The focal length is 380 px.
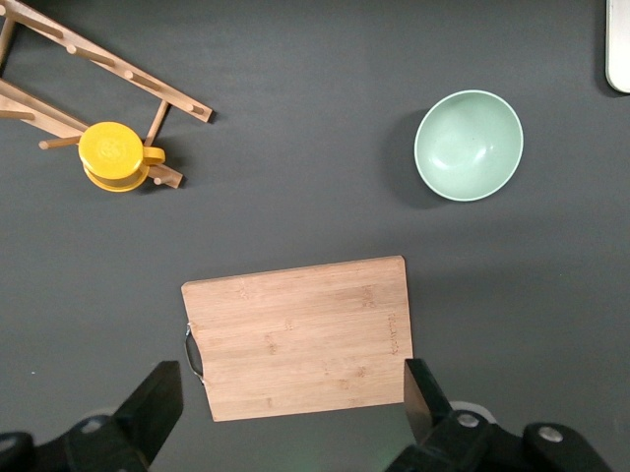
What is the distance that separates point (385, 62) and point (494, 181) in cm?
21.3

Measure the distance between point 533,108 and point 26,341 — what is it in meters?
0.84

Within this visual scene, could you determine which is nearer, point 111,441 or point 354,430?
point 111,441

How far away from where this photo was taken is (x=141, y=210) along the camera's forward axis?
0.56 meters

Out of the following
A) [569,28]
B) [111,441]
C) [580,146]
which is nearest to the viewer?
[111,441]

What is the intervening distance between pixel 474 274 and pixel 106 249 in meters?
0.55

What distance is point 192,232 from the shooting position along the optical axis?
0.56 m

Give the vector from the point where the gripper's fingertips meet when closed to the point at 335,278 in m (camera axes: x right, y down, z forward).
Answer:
(0.035, -0.006, 0.394)

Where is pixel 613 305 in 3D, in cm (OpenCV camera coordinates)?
(44.9, 9.9, 57.4)

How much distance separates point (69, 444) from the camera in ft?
0.32

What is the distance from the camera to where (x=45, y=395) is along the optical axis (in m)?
0.63

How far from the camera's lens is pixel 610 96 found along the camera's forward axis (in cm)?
50.7

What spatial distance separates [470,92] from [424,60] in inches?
3.12

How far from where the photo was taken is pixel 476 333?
0.59 m

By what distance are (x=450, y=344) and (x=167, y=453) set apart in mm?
511

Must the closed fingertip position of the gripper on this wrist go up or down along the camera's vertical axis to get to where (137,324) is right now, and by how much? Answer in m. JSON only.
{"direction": "down", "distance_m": 0.070}

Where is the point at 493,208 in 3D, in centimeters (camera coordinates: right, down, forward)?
(25.2, -4.5, 54.5)

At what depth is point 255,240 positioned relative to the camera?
56.2 centimetres

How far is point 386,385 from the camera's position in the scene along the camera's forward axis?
600mm

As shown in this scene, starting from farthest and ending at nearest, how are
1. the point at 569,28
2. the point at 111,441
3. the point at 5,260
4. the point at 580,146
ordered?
the point at 5,260
the point at 580,146
the point at 569,28
the point at 111,441

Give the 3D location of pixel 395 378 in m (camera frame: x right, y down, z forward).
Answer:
(0.121, 0.216, 0.596)

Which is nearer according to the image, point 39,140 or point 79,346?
point 39,140

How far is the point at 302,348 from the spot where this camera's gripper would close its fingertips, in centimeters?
43.4

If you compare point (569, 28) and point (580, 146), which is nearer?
point (569, 28)

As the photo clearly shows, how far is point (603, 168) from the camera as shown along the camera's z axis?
529 millimetres

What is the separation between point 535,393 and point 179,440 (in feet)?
1.95

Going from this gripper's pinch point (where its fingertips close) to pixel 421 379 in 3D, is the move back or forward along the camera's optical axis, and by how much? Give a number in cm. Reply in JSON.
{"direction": "back", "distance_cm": 3.5}
